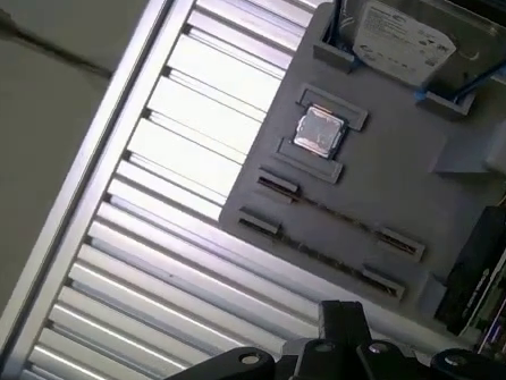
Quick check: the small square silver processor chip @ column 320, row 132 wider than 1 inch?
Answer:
yes
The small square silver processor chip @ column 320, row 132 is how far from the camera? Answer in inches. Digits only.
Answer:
14.1
